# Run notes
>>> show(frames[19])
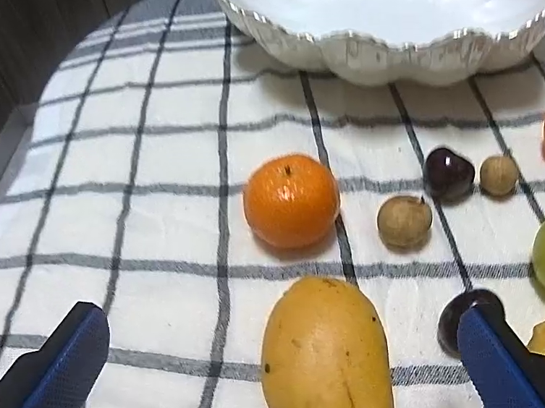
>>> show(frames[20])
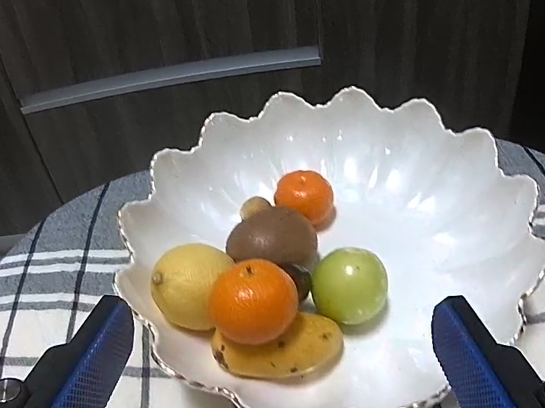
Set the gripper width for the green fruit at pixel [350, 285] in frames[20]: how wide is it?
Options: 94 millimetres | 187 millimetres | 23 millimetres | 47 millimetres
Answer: 47 millimetres
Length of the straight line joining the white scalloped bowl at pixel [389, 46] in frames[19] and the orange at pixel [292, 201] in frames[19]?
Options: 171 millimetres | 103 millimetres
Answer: 103 millimetres
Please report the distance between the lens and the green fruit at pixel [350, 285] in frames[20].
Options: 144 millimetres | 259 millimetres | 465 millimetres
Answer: 259 millimetres
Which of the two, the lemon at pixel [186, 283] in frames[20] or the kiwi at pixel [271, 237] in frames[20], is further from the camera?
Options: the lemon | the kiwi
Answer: the kiwi
